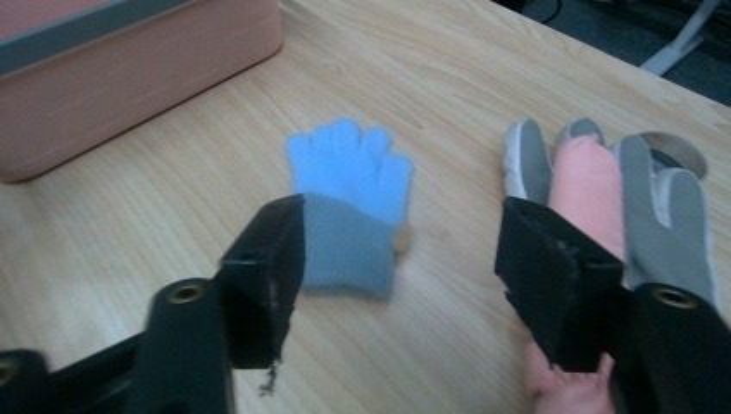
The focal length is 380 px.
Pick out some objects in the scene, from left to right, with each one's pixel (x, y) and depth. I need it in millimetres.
pink plastic bin: [78, 75]; 233 mm
blue knitted glove: [356, 188]; 241 mm
gray oven mitt: [526, 157]; 227 mm
pink cloth roll: [587, 190]; 181 mm
gray oven mitt: [668, 233]; 197 mm

